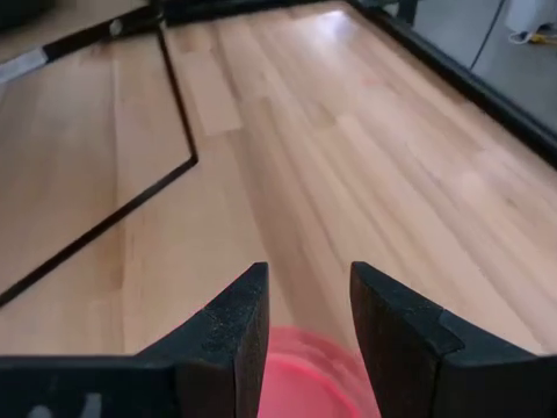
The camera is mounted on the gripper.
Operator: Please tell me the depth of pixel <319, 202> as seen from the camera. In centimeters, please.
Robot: Seen from the camera, pixel <319, 202> lies at a depth of 32.8 cm.
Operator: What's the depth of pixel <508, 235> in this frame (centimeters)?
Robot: From where the picture was taken, pixel <508, 235> is about 29.7 cm away.
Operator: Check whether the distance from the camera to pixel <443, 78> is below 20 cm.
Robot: Nope
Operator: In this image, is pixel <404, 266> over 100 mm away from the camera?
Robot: Yep
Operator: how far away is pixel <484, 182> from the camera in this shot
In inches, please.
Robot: From the viewpoint of this photo, pixel <484, 182> is 13.3 in away.
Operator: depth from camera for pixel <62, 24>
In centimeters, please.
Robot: Looking through the camera, pixel <62, 24> is about 23.5 cm away.
